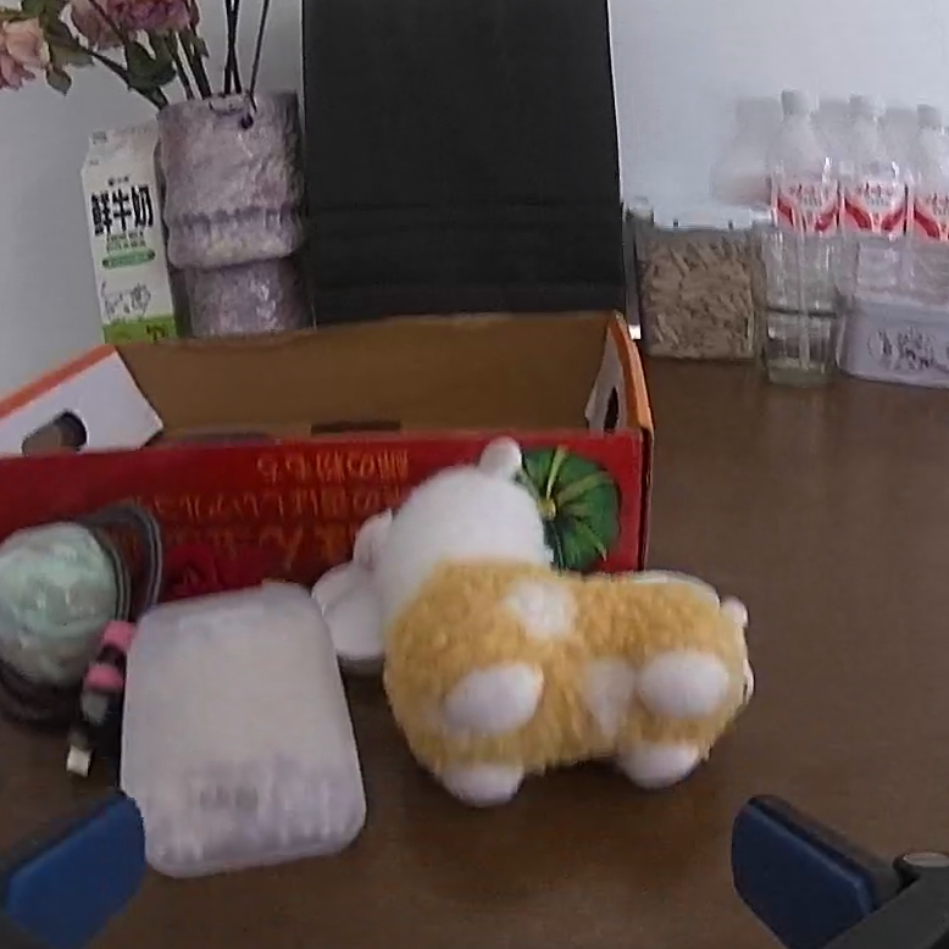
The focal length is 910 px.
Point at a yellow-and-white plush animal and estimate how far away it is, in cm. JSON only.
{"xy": [562, 658], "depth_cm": 24.0}
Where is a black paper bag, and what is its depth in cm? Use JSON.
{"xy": [465, 144], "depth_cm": 65.3}
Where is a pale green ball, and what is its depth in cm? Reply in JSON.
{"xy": [44, 603], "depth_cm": 30.0}
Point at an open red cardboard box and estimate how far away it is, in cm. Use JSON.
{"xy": [270, 486], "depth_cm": 34.4}
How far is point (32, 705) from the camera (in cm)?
30.2
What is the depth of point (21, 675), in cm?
30.8
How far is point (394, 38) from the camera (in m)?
0.629
